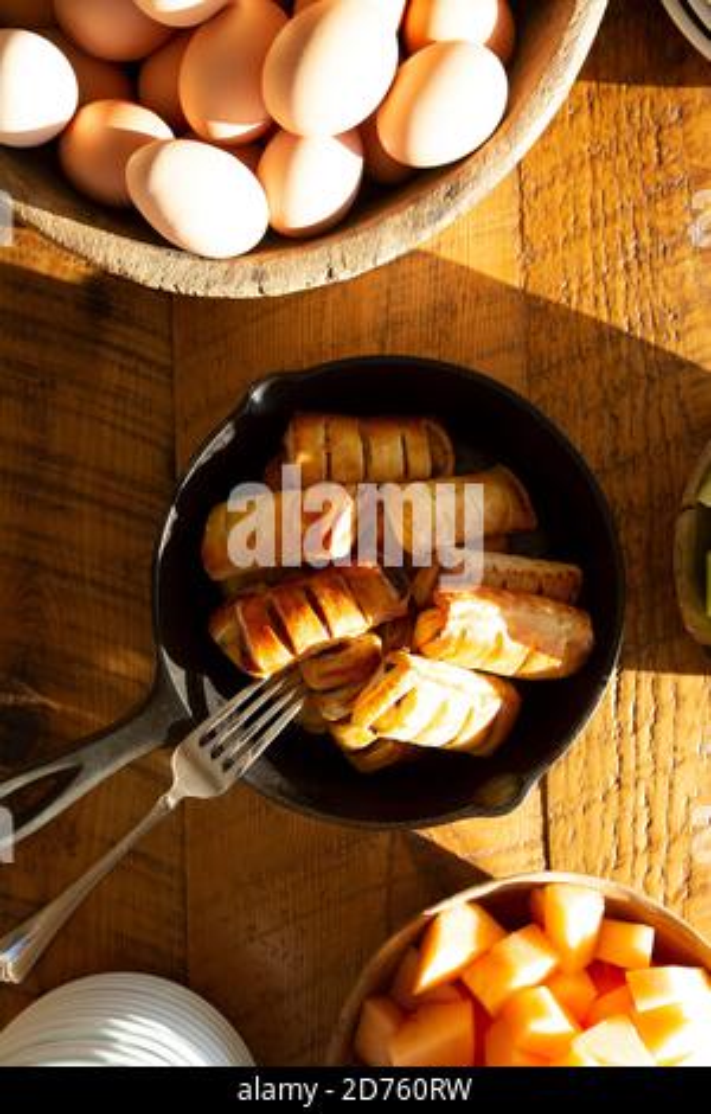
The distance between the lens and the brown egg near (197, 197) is 95 centimetres.
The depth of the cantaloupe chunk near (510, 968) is 102 centimetres.
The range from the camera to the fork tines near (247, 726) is 100 centimetres.
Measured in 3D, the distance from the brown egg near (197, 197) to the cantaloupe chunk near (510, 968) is 33 centimetres.
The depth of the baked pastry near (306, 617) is 99 centimetres.
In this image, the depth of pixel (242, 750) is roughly 100 centimetres.
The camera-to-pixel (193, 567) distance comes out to 103 centimetres.
